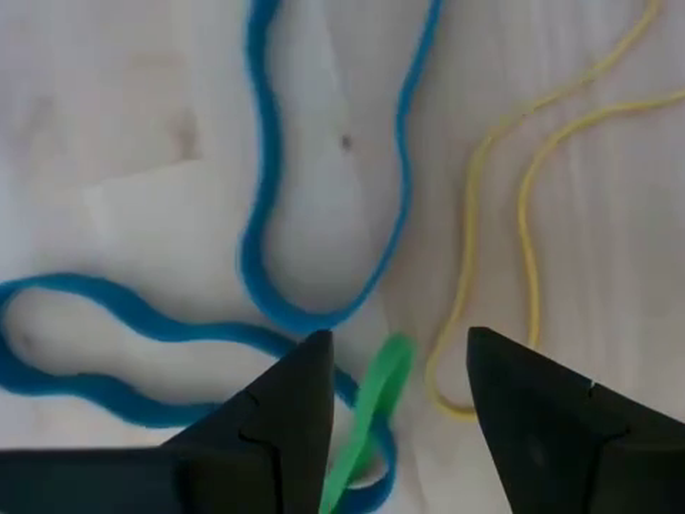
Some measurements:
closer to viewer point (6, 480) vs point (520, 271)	point (6, 480)
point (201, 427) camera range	6.3 cm
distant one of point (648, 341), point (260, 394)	point (648, 341)
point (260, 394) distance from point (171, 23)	12.6 cm
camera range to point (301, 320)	14.8 cm
